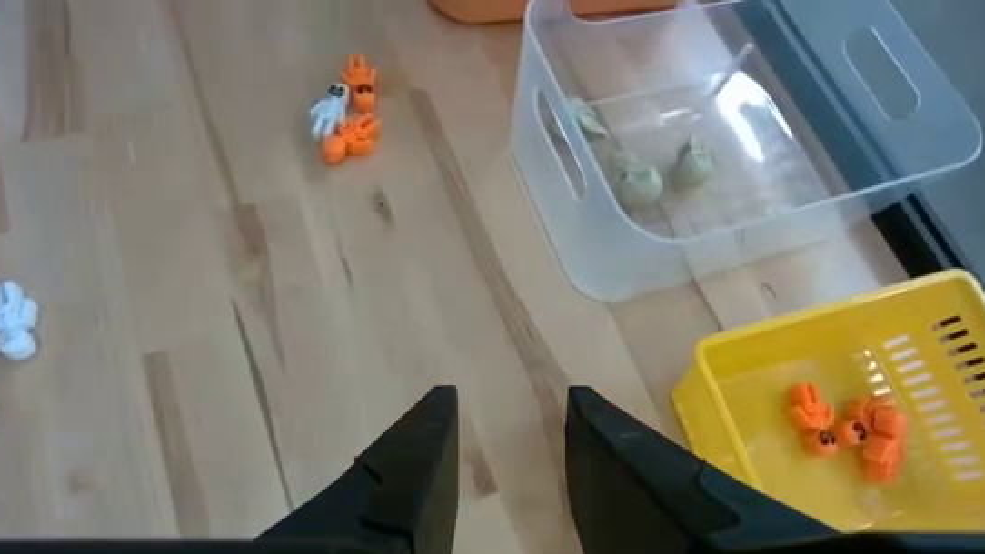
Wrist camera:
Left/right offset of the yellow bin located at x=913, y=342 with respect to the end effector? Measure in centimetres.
Just about 21.7 cm to the right.
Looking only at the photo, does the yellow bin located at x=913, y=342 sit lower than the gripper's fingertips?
No.
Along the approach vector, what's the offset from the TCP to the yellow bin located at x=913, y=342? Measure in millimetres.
The yellow bin located at x=913, y=342 is 179 mm ahead.
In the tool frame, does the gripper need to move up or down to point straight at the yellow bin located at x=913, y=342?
Move down.
